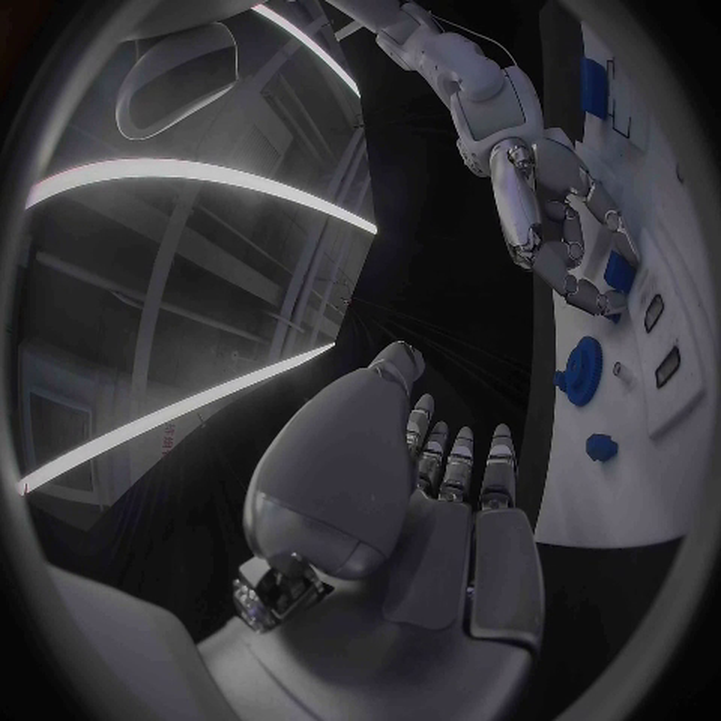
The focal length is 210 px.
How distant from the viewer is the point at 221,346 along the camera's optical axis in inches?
81.22

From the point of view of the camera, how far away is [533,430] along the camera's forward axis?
0.784ft

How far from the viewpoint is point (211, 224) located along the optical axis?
5.096 feet

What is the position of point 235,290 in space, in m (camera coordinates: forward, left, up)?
(2.027, 1.462, 0.658)

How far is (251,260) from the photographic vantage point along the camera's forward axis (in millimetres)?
2097

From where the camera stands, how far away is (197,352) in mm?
1845

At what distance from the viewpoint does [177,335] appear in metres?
1.61

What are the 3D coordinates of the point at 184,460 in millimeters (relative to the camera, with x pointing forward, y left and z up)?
(659, 785, -342)

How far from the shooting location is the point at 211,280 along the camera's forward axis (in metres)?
1.75

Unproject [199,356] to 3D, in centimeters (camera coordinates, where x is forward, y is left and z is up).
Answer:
(187.1, 183.7, 5.5)

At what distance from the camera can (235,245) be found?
1.87m

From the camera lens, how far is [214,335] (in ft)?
6.43
